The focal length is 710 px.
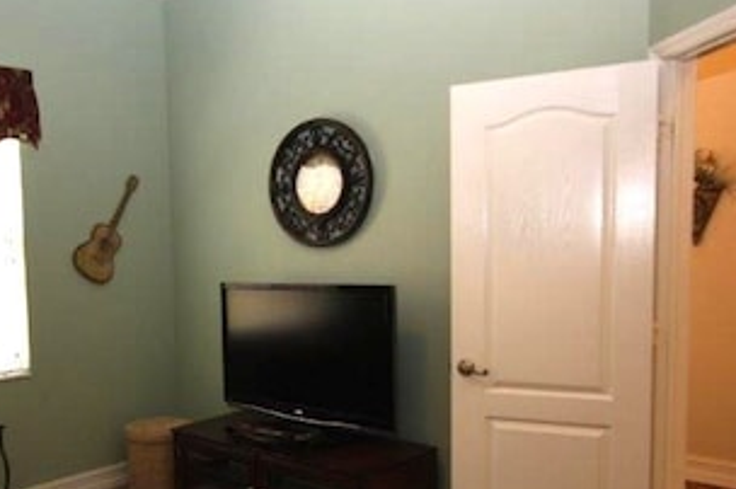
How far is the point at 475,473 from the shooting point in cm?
295

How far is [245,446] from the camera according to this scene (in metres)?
3.22

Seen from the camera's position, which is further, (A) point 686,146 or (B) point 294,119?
(B) point 294,119

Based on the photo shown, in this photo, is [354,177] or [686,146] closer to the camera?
[686,146]

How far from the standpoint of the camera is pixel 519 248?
113 inches

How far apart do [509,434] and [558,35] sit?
160cm

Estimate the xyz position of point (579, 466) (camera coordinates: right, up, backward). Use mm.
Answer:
(772, -844, -2810)

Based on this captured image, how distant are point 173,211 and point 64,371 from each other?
47.5 inches

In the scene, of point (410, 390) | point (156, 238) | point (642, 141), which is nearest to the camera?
point (642, 141)

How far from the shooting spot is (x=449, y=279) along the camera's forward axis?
3.31 meters

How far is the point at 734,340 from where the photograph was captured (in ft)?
14.3

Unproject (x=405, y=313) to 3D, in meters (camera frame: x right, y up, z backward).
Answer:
(0.16, -0.33, -3.43)

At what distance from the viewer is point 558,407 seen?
2827 millimetres

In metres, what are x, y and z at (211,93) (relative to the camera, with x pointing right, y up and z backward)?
(-0.93, 0.88, -4.10)

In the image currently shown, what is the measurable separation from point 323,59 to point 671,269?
1.89m

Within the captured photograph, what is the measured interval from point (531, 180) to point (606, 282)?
459 millimetres

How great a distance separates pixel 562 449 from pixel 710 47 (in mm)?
1480

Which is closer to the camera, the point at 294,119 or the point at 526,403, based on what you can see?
the point at 526,403

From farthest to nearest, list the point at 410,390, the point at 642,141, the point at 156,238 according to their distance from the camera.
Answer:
the point at 156,238 → the point at 410,390 → the point at 642,141

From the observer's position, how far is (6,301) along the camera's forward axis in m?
3.48

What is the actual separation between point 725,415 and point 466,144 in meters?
2.54

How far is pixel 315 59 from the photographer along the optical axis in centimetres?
370

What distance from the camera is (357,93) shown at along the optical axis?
3571 mm
